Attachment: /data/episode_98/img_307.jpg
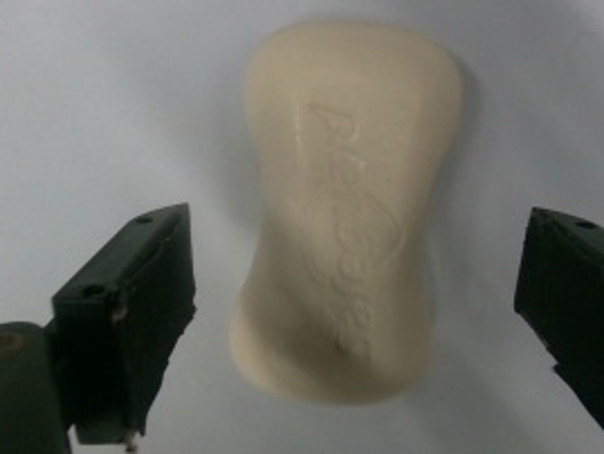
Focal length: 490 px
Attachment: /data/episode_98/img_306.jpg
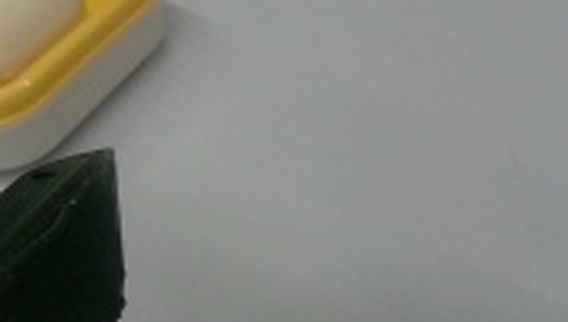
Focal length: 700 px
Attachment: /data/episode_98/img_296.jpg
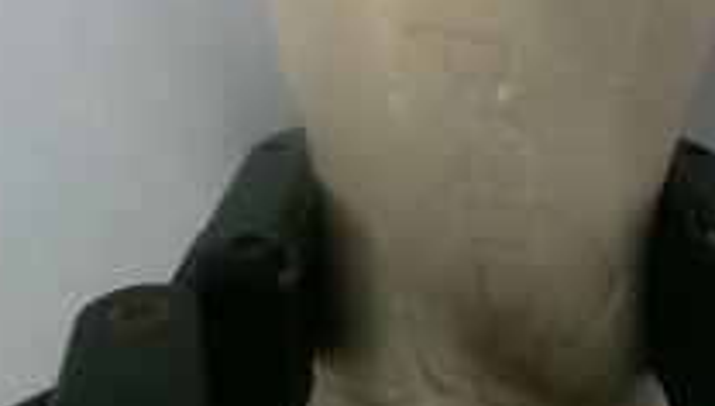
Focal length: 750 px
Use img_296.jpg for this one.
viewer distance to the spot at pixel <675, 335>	7.5 cm
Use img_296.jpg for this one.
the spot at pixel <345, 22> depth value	6.5 cm
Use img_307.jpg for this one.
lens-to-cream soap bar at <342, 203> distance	10.8 cm
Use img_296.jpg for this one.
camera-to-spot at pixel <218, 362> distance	7.1 cm
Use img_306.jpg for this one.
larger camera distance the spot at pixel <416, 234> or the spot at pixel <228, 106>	the spot at pixel <228, 106>
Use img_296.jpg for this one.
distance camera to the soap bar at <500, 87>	6.3 cm
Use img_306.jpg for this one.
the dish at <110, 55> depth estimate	23.2 cm
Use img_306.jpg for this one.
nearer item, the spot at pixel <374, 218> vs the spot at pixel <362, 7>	the spot at pixel <374, 218>
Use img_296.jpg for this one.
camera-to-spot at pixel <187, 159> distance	11.2 cm
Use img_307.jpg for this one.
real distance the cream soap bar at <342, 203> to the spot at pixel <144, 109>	6.7 cm
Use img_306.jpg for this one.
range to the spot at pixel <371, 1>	29.1 cm
